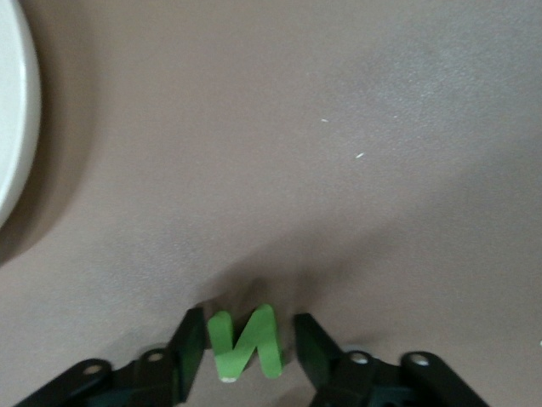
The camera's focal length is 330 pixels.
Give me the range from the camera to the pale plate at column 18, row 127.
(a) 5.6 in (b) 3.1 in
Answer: (a)
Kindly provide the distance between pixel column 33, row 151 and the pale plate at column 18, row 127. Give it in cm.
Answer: 1.3 cm
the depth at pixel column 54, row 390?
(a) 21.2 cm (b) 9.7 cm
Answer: (b)
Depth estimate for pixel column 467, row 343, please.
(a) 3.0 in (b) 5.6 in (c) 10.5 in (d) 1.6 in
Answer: (b)
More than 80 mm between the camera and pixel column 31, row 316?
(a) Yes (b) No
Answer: (a)
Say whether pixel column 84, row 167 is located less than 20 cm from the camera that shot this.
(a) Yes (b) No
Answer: (a)
